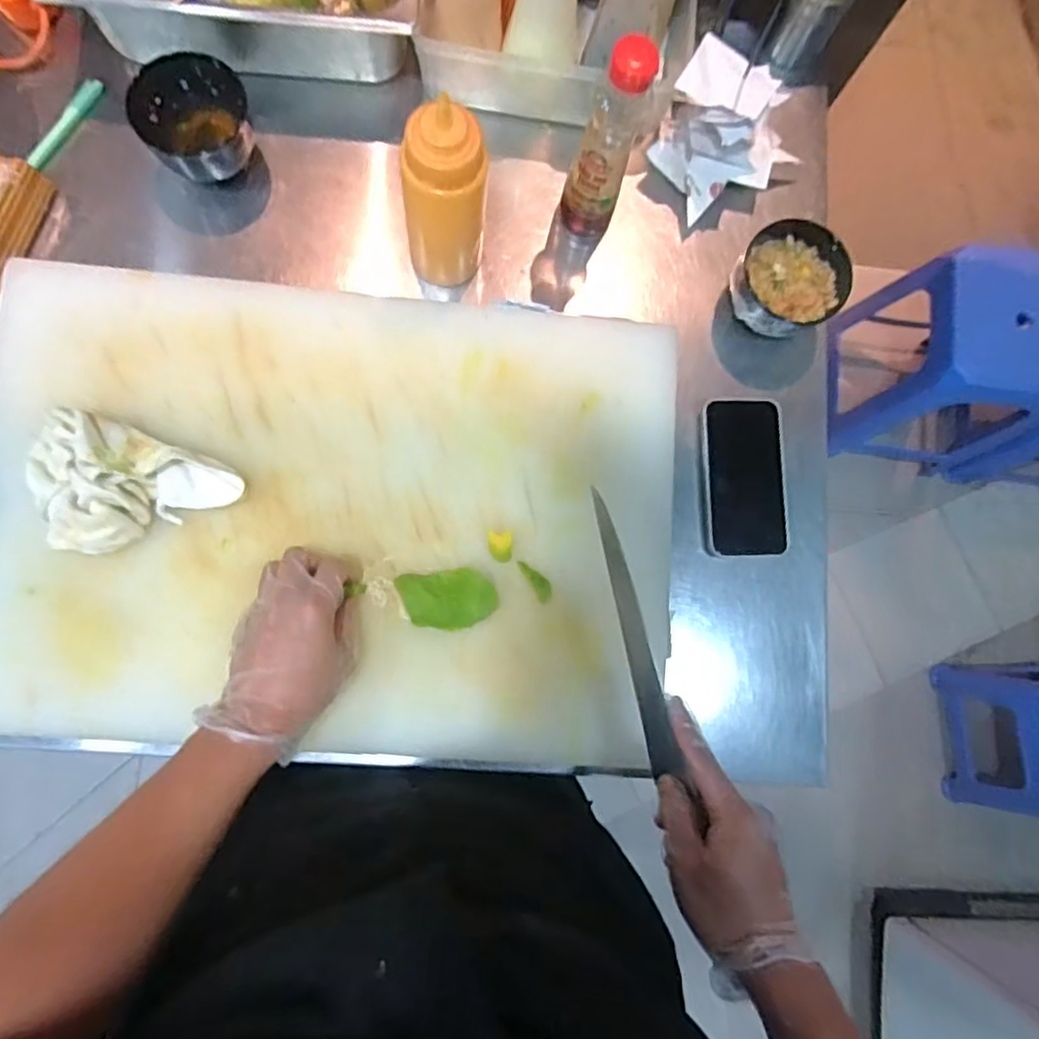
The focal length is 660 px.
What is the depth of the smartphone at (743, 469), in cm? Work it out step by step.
Edges: (741, 400), (746, 556)
Physical size parallel to the image plane ≈ 14.6 cm
Size in pixels = √((746 − 741)² + (556 − 400)²) = 156 px
Distance from the camera = focal length × physical size ÷ size in pixels = 660 × 14.6 ÷ 156 = 61.8 cm
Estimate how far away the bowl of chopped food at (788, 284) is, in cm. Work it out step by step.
Edges: (728, 280), (852, 280)
Physical size parallel to the image plane ≈ 11.7 cm
Size in pixels = 852 − 728 = 124 px
Distance from the camera = focal length × physical size ÷ size in pixels = 660 × 11.7 ÷ 124 = 62.3 cm
